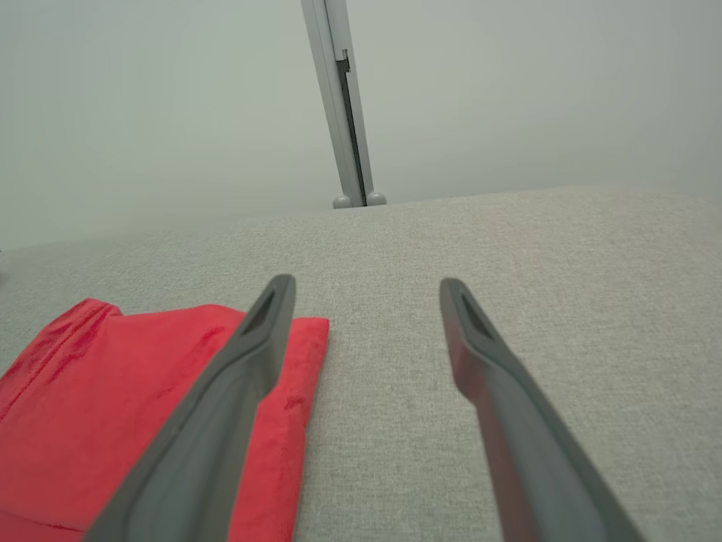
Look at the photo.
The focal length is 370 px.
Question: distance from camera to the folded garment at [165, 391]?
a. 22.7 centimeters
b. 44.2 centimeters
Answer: a. 22.7 centimeters

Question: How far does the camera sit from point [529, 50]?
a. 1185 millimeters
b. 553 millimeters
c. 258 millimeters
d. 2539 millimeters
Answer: b. 553 millimeters

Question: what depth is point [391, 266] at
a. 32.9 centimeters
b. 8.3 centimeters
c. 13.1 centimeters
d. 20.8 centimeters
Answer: a. 32.9 centimeters

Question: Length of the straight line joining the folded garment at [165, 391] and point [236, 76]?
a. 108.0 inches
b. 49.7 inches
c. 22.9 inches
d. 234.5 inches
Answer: c. 22.9 inches

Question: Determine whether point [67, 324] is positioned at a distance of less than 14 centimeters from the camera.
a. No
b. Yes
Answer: a. No

